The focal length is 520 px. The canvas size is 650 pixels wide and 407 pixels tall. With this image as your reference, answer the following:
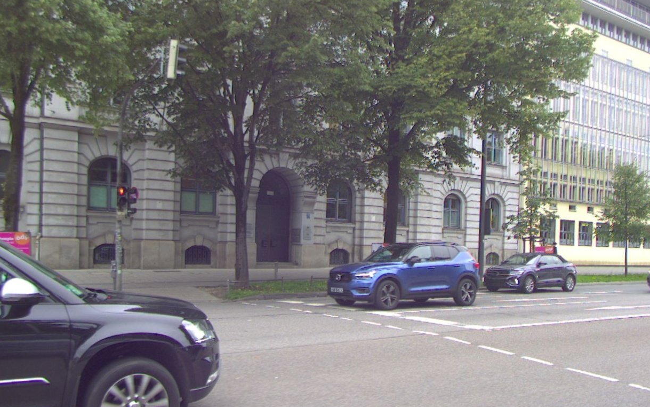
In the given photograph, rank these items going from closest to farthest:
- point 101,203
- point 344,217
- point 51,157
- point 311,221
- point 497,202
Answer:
point 51,157 → point 101,203 → point 311,221 → point 344,217 → point 497,202

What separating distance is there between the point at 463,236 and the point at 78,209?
24.7 m

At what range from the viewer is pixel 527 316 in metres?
10.8

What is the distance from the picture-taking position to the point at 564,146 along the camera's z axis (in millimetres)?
43004

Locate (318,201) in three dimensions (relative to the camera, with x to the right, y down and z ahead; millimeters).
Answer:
(-396, -88, 29289)

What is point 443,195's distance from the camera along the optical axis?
1535 inches

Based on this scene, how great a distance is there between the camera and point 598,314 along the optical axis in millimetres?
11104

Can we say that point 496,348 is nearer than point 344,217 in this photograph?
Yes

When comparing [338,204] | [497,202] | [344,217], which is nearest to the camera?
[344,217]

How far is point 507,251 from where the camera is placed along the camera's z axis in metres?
38.9

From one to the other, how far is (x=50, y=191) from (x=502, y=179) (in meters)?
29.7

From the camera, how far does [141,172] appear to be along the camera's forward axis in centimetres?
2414

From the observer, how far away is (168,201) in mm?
24471

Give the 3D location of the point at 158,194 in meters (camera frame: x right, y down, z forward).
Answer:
(-7.81, -0.40, 24.24)

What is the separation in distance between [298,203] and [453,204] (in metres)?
13.1

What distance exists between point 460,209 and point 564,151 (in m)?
12.2

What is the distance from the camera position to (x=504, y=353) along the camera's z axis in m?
7.12

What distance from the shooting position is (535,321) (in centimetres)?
984

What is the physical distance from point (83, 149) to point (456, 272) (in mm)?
17150

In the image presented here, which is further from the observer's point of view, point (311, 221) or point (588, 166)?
point (588, 166)

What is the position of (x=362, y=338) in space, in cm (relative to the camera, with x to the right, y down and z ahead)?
(56, 193, 770)

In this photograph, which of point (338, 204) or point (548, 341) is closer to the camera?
point (548, 341)

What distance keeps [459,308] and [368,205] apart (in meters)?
19.5
